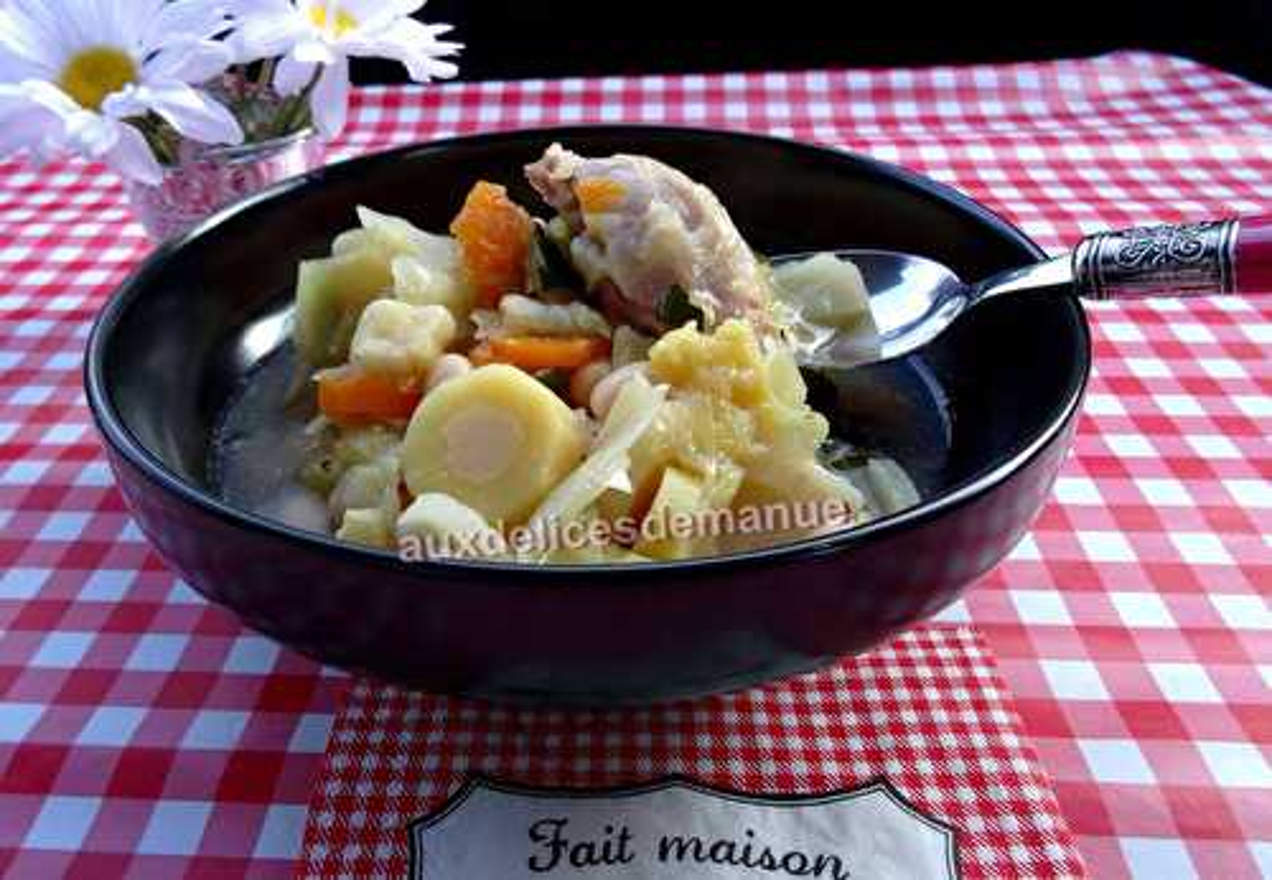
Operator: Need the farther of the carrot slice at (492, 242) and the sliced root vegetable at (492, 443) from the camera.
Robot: The carrot slice.
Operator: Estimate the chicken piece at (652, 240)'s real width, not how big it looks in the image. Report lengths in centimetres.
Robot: 3.6 centimetres.
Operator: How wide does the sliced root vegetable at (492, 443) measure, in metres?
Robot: 0.036 metres.
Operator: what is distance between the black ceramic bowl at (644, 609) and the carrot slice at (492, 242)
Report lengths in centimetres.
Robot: 14.4 centimetres.
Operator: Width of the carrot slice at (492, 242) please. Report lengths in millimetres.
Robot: 17 millimetres.
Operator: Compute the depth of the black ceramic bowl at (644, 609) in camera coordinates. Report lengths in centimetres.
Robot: 32.4 centimetres.
